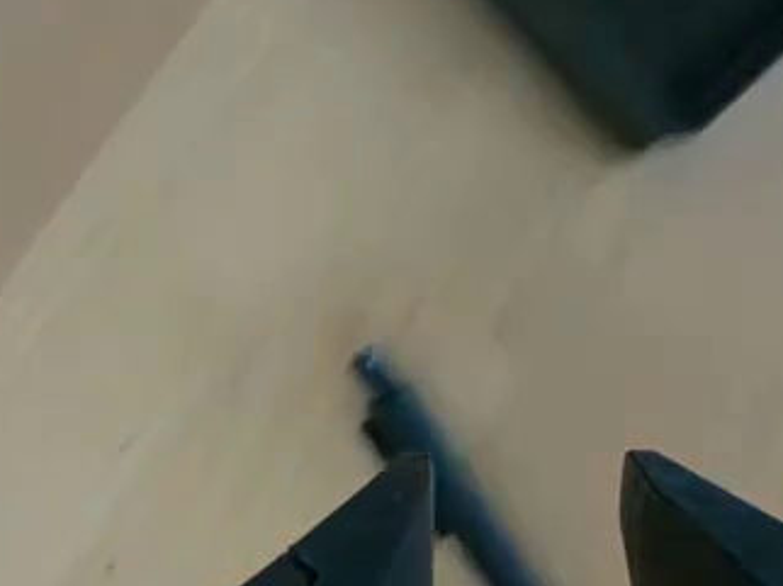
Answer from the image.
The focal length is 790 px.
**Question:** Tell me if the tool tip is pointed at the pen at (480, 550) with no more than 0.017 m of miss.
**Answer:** No.

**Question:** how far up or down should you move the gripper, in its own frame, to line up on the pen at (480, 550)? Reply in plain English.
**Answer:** For the arm to point straight at the pen at (480, 550), its up/down shift in the gripper's own frame is 3.9 cm down.

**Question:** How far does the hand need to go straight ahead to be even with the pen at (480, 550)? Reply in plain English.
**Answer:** Along where the gripper points, the separation between its tips and the pen at (480, 550) is 4.4 cm.

